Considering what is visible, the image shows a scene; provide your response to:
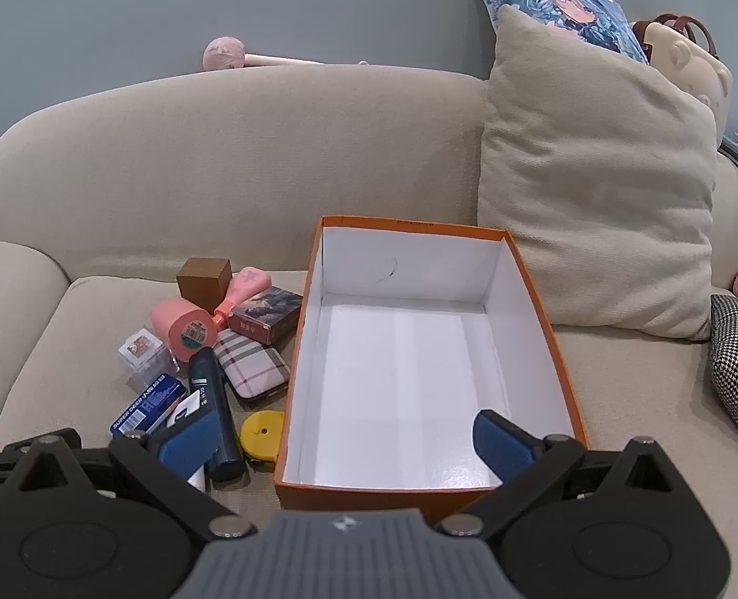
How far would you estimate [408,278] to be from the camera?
51.3 cm

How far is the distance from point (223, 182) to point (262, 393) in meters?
0.315

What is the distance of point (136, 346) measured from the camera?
1.427 ft

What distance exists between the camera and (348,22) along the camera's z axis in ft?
2.190

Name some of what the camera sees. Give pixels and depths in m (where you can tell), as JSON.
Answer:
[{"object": "empty orange box", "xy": [533, 303]}, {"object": "large beige cushion", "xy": [597, 189], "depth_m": 0.449}]

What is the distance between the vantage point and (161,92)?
51.8cm

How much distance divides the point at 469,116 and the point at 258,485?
0.557 m

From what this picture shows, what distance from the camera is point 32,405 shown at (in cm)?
38.2

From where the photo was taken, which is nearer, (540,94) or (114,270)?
(540,94)

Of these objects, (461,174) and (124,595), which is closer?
(124,595)

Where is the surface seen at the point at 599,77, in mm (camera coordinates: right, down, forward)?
(331, -325, 432)

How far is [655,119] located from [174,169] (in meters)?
0.738

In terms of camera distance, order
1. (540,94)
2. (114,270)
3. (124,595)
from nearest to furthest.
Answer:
(124,595)
(540,94)
(114,270)

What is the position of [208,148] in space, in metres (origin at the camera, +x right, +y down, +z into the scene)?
(-0.236, -0.228, 0.523)

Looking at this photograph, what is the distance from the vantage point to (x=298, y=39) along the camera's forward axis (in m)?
0.683

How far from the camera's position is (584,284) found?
47.4cm

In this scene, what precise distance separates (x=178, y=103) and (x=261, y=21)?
0.314 metres

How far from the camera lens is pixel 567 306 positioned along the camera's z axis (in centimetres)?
48.7
